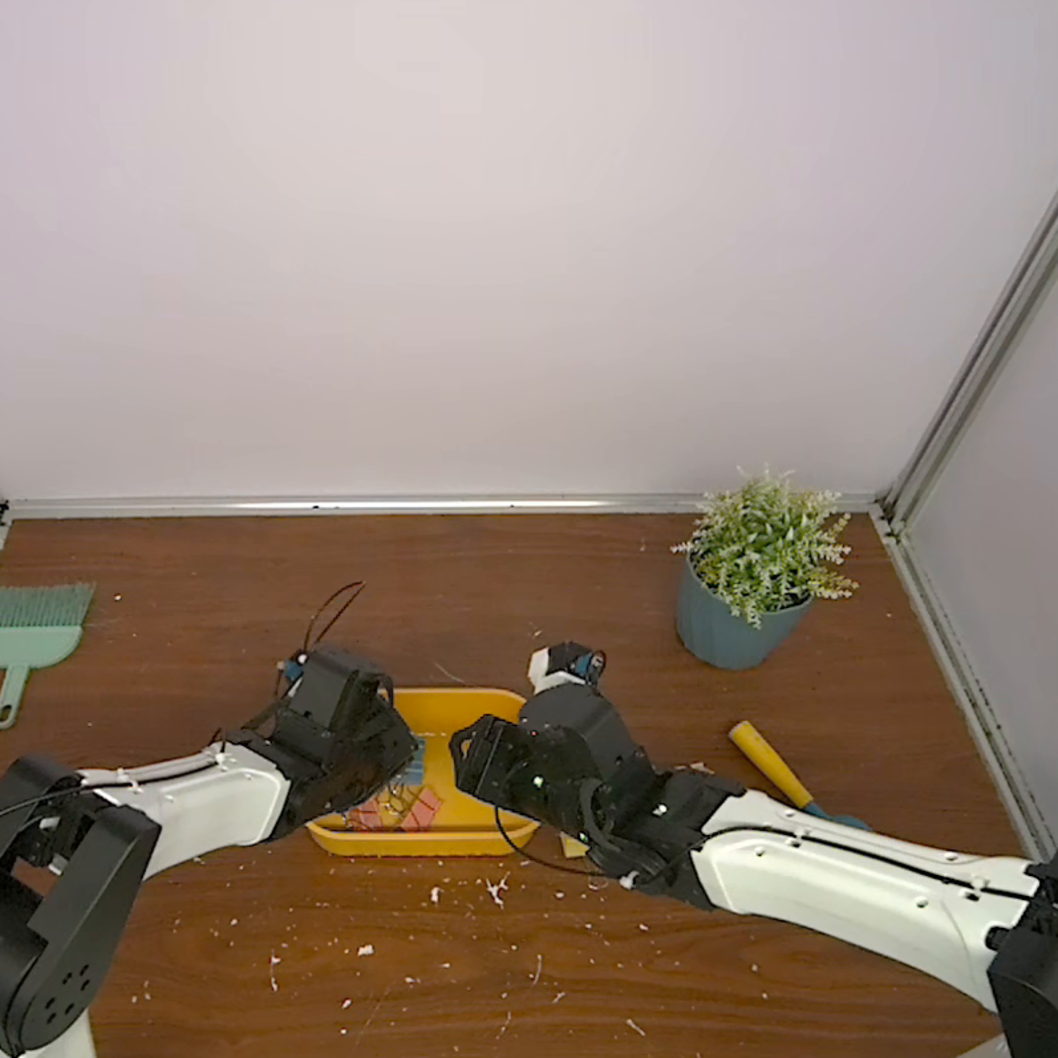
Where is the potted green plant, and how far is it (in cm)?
(759, 552), 95.7 cm
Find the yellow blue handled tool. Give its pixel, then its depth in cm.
(745, 736), 99.7 cm
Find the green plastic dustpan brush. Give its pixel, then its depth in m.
(25, 627), 1.122 m
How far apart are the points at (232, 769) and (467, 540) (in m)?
0.62
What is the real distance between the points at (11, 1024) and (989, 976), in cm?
46.2
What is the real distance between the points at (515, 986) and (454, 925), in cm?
7.5
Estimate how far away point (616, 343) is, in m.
1.11
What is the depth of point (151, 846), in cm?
50.6
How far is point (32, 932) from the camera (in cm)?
48.9
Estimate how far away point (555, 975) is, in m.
0.86
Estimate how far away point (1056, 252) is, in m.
0.97
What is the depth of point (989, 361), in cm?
107.0
